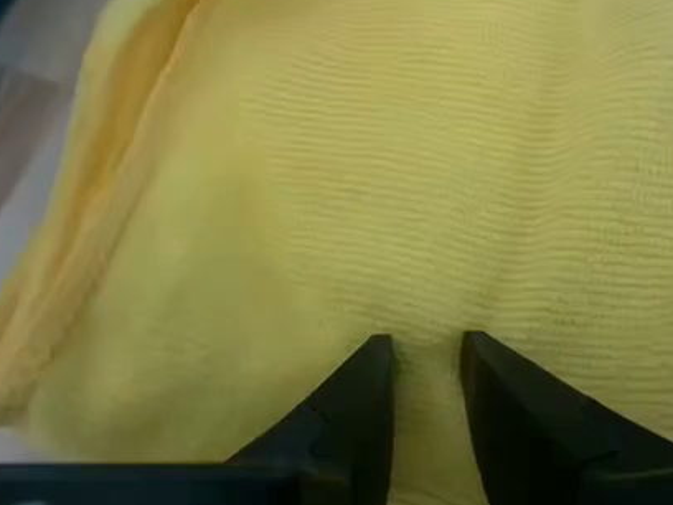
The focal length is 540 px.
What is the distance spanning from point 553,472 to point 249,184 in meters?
0.094

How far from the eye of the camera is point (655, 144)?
116mm

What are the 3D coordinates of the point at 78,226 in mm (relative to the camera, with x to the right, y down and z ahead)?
(-63, -6, 135)

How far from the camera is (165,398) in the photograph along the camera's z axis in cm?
12.1

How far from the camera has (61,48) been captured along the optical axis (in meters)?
0.164

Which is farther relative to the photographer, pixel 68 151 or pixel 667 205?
pixel 68 151

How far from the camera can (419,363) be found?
0.109 metres

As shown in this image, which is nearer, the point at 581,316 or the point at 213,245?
the point at 581,316

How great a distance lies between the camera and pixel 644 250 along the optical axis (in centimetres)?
10.8

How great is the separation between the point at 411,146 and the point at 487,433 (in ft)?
0.223

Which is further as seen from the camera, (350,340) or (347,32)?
(347,32)

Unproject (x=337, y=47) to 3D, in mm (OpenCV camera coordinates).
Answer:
(0, -53, 139)

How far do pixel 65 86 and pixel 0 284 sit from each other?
2.32 inches

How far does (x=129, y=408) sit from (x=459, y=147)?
0.096 meters

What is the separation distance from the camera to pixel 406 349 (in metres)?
0.111

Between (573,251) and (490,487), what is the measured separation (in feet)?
0.174

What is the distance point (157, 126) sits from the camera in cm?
14.1

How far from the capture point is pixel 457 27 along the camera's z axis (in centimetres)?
13.5

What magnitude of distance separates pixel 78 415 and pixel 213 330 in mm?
37

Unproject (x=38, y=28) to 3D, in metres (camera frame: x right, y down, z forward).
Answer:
(-0.089, -0.067, 0.168)

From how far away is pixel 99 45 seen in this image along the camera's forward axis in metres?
0.144
